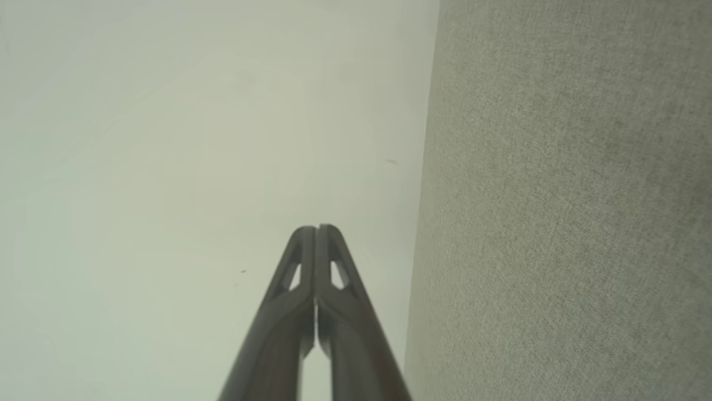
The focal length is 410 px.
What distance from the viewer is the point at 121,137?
1.773ft

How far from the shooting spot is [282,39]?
0.524m

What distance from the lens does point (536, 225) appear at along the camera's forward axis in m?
0.238

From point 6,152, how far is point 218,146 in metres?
0.292

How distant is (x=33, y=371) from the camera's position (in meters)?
0.641

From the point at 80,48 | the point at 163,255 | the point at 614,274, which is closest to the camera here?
the point at 614,274

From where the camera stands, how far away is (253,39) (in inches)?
20.52

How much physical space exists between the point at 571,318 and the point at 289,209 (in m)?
0.449

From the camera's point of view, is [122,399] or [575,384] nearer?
[575,384]

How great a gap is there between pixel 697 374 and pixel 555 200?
0.102 m

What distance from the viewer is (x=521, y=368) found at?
25.3 centimetres

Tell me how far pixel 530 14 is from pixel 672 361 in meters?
0.196

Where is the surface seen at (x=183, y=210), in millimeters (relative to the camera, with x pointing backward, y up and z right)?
(-583, -15, -255)

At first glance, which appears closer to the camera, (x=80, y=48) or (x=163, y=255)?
(x=80, y=48)

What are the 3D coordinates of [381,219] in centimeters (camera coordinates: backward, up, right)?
(-62.2, -2.9, 3.8)

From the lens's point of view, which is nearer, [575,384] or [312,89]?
[575,384]

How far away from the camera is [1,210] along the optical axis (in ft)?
1.795

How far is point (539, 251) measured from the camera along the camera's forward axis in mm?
234

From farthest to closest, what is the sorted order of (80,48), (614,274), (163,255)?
(163,255) > (80,48) > (614,274)

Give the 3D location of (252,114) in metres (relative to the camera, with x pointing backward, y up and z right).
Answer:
(-0.551, 0.117, -0.142)

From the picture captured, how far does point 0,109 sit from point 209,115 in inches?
10.87

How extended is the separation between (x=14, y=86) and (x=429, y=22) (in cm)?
54.2

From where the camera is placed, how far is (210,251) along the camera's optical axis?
23.91 inches
